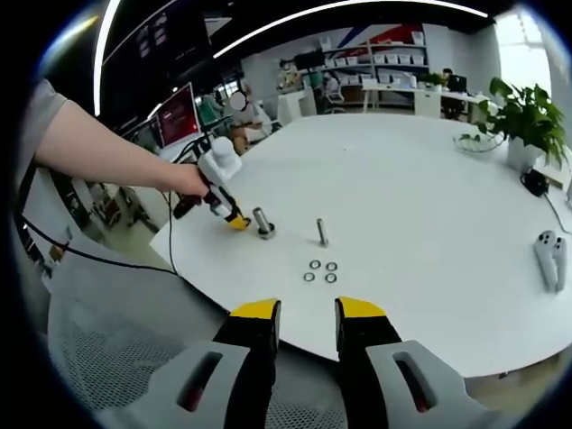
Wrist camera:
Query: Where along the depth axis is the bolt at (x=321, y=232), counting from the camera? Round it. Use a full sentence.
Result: The bolt at (x=321, y=232) lies at roughly 13 inches from the camera.
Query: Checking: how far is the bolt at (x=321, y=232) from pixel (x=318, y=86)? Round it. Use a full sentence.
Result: The 3D distance between the bolt at (x=321, y=232) and pixel (x=318, y=86) comes to 169 inches.
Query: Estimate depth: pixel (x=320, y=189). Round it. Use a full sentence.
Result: Pixel (x=320, y=189) is at a depth of 19 inches.
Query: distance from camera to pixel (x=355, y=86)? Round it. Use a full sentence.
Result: The depth of pixel (x=355, y=86) is 159 inches.
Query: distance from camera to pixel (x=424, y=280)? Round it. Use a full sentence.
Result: Pixel (x=424, y=280) has a depth from the camera of 9 inches.
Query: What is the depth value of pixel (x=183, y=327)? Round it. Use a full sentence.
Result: In camera coordinates, pixel (x=183, y=327) has a depth of 11 inches.
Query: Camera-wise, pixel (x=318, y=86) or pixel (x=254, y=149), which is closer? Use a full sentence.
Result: Checking pixel (x=318, y=86) against pixel (x=254, y=149), the one with less depth is pixel (x=254, y=149).
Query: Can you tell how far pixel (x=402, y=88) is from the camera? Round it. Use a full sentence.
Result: The estimated depth of pixel (x=402, y=88) from the camera is 78 inches.
